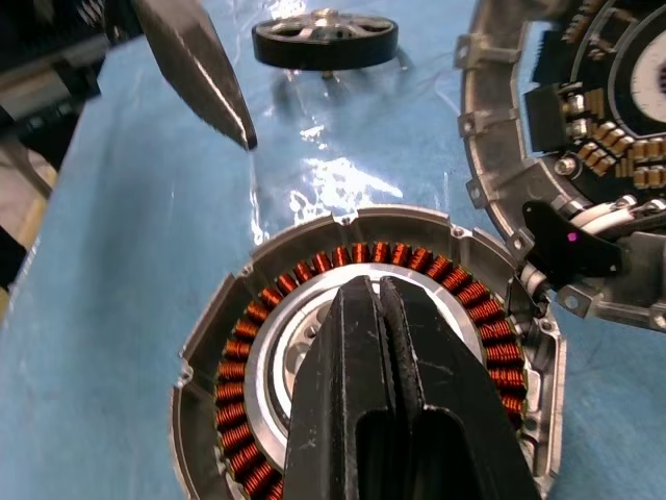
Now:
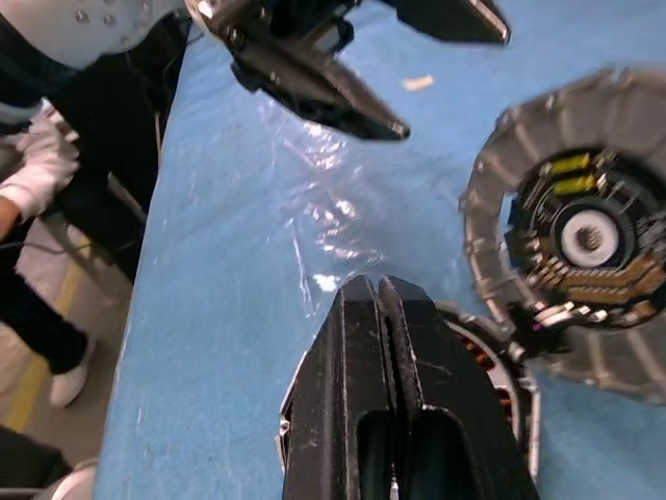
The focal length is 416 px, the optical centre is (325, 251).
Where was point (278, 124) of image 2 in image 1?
[247, 17]
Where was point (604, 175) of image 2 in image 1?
out of view
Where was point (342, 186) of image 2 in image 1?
[314, 86]
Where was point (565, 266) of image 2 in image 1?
[632, 134]
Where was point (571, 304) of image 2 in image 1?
[633, 199]
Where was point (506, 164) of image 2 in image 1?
out of view
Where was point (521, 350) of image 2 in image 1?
[541, 277]
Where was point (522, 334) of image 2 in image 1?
[544, 253]
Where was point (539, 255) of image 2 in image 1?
[582, 123]
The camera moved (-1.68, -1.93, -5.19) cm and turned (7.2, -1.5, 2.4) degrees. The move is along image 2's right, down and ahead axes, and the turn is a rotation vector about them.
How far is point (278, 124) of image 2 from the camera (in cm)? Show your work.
In image 1: (247, 17)
Lens distortion: small
With the camera's turn undone = (247, 17) rotated by (-7.2, 1.5, -2.4) degrees = (254, 85)
Parallax in y = 85 − 124 = -39 px
Pixels from centre = 85 − 251 = -166 px
Depth = (focal length × move down − pixels from centre × move ahead) / parallax = (416 × (-1.93) − (-166) × (-5.19)) / (-39) = (-802.88 − 861.54) / (-39) = -1664.42 / (-39) = 42.7 cm
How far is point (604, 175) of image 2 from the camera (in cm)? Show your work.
In image 1: out of view, so can't triangulate
Estimated depth ≈ 11.3 cm
